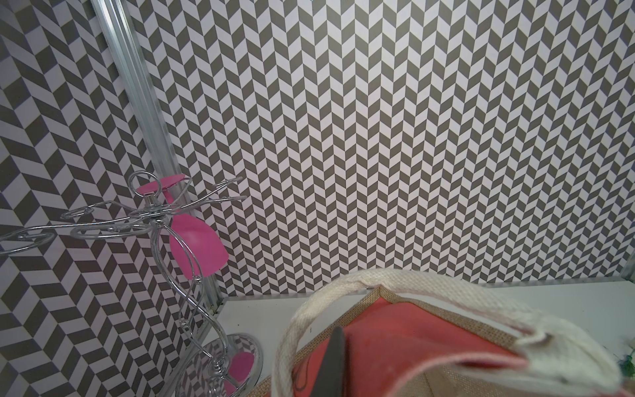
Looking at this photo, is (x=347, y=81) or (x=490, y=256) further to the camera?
(x=490, y=256)

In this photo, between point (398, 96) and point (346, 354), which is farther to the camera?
point (398, 96)

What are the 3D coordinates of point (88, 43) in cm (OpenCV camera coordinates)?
(-37.4, -24.0, 33.8)

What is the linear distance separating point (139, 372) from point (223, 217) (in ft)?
0.995

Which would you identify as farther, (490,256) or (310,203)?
(490,256)

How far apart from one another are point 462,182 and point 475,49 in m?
0.241

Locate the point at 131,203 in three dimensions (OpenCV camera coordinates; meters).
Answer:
(-0.367, -0.013, 0.400)

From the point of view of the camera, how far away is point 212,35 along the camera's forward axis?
39.0 cm

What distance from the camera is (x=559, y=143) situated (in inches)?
18.69

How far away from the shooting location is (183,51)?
0.399 meters

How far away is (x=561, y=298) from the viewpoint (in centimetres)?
57.3

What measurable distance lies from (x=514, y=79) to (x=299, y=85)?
41.1 cm

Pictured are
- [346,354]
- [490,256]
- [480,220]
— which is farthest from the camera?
[490,256]

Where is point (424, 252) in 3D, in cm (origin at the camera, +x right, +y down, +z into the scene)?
(23.4, 9.9, 57.8)

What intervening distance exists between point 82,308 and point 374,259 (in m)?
0.541

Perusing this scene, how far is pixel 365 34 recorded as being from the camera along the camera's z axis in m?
0.397

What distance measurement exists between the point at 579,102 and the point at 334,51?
496 mm

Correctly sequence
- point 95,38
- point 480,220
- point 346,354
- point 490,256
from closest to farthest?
point 346,354 → point 95,38 → point 480,220 → point 490,256

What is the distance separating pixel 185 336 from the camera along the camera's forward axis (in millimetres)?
520

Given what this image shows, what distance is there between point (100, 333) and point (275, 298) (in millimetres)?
328

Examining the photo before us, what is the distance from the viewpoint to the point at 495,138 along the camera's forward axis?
471 millimetres

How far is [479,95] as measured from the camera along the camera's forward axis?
0.437 meters

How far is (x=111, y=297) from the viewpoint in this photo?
1.191 feet
